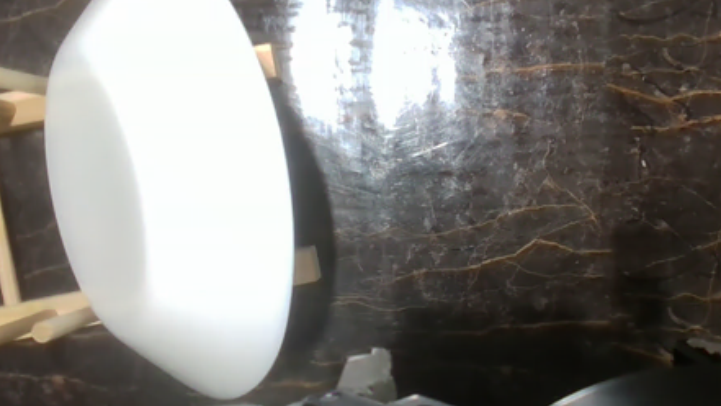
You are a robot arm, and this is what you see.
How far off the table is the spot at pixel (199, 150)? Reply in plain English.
It's 16.1 cm up.
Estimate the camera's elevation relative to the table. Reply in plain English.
The camera is at 42.3 cm.
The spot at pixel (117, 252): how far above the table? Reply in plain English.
It's 12.7 cm up.
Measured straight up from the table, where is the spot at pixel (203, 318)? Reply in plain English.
It's 14.5 cm up.
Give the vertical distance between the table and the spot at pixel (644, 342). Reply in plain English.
Its height is 0.0 cm.
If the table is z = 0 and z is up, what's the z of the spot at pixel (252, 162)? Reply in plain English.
Its height is 16.6 cm.
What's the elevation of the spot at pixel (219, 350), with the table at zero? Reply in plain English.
It's 13.5 cm up.
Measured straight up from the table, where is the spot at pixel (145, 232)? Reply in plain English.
Its height is 15.1 cm.
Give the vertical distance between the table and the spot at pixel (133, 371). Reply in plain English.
It's 0.0 cm up.
